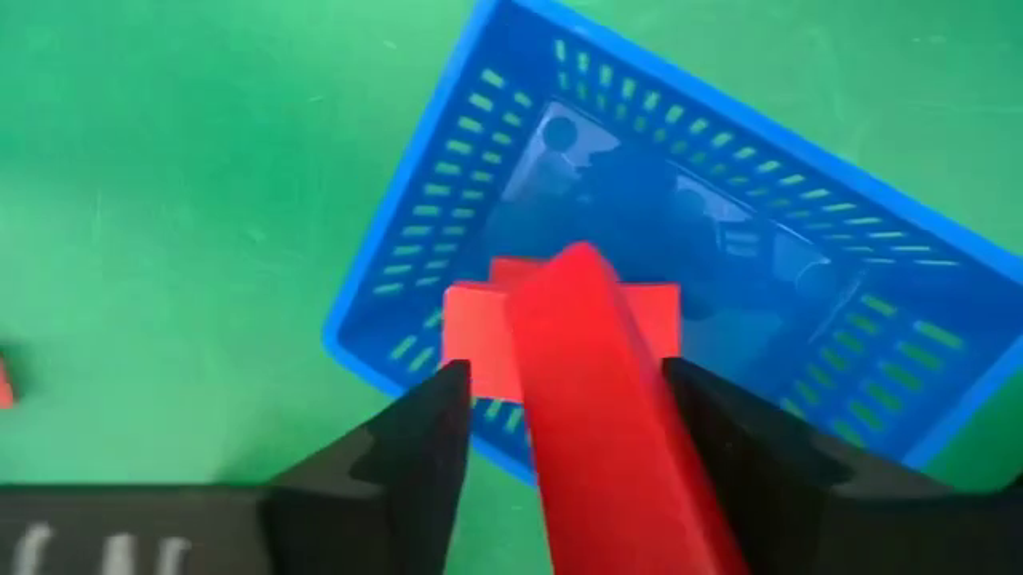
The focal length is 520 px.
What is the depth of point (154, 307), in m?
0.228
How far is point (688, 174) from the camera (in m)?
0.170
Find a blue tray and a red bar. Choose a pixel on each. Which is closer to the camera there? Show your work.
Blue tray: pixel (895, 320), depth ≈ 14.9 cm
Red bar: pixel (600, 432), depth ≈ 8.1 cm
Comparison: 8.1 < 14.9
Closer to the camera: red bar
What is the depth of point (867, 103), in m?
0.156
